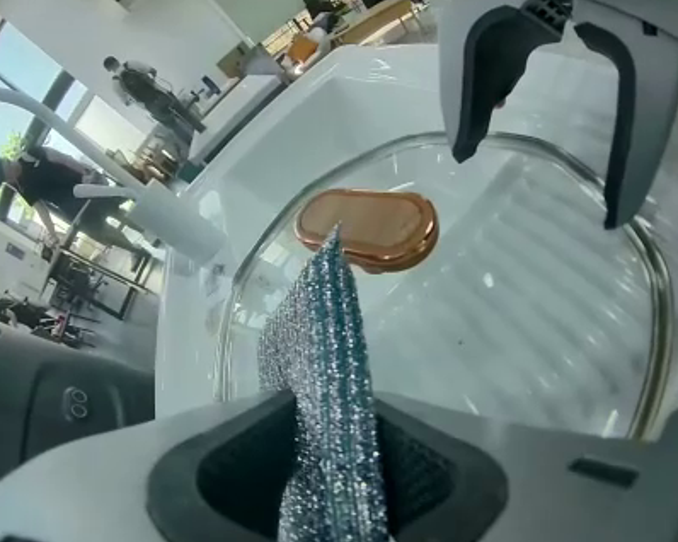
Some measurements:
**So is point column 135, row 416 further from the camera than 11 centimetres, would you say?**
yep

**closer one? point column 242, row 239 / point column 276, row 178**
point column 242, row 239

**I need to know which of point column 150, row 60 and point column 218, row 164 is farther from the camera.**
point column 150, row 60

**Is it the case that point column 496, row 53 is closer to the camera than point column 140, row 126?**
yep

